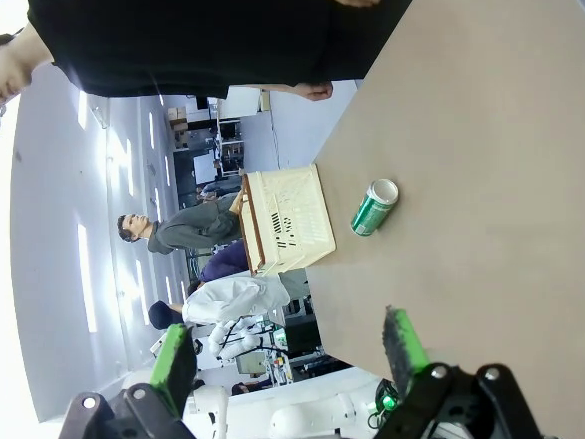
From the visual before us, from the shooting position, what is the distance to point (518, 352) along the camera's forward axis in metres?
0.348

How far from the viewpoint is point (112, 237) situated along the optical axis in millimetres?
4204

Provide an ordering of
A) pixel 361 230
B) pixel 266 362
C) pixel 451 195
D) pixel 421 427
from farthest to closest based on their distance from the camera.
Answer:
pixel 266 362 > pixel 361 230 > pixel 451 195 > pixel 421 427

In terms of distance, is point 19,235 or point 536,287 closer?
point 536,287

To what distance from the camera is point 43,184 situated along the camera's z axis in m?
2.520

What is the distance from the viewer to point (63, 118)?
3011mm

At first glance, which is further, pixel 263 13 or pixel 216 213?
pixel 216 213

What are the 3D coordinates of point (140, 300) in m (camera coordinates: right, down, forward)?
(-2.180, 1.154, 4.741)

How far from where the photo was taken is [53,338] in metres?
2.213

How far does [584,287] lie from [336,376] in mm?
2217

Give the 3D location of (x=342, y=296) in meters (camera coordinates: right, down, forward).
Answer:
(0.138, 0.212, 0.967)

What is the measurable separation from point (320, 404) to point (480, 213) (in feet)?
2.907

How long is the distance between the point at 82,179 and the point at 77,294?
4.293 ft

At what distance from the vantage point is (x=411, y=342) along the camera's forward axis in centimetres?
11.2

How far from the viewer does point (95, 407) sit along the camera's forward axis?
3.27 inches

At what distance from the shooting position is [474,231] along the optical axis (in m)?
0.415

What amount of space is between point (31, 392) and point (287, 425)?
75.42 inches

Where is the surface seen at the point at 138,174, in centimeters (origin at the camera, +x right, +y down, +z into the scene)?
(-218.9, -64.6, 476.3)

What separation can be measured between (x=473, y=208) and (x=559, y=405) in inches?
10.39

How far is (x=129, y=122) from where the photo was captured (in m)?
4.855

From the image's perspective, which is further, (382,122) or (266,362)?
(266,362)

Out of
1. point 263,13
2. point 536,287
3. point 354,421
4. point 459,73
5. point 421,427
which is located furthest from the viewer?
point 354,421

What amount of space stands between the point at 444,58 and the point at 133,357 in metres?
4.611
